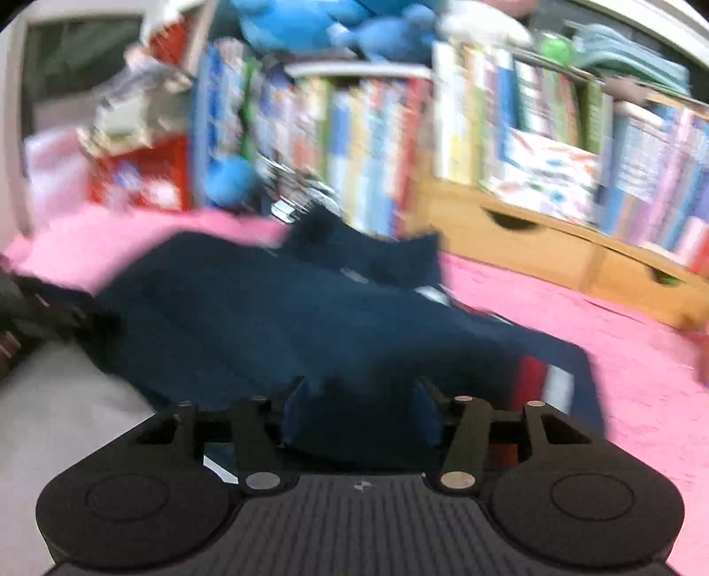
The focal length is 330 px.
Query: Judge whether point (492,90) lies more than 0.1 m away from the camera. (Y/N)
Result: Y.
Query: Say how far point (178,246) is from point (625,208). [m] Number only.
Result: 0.551
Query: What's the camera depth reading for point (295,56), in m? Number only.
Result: 0.363
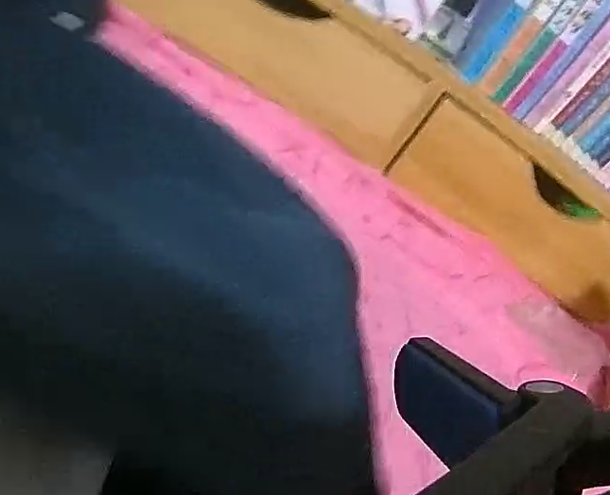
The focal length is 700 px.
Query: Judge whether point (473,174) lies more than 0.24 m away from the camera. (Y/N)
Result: Y.
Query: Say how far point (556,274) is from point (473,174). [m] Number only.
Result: 0.102
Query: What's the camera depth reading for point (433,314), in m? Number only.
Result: 0.371
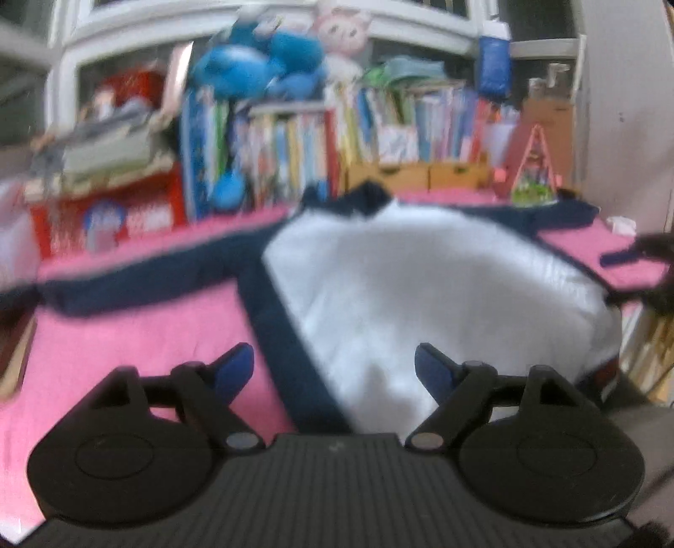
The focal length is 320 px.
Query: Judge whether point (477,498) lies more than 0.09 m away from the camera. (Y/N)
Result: N.
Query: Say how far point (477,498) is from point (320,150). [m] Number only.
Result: 0.737
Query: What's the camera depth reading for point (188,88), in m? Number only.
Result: 0.504
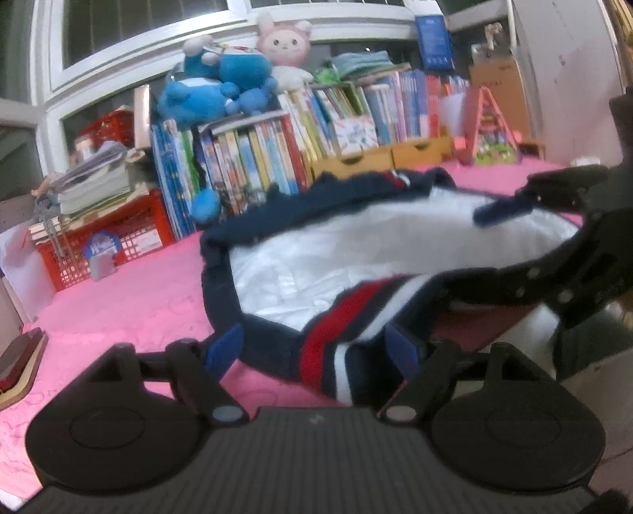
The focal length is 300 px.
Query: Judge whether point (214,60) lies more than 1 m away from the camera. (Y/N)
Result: N.
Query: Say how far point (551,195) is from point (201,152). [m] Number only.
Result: 0.682
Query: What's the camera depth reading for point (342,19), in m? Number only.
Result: 0.761
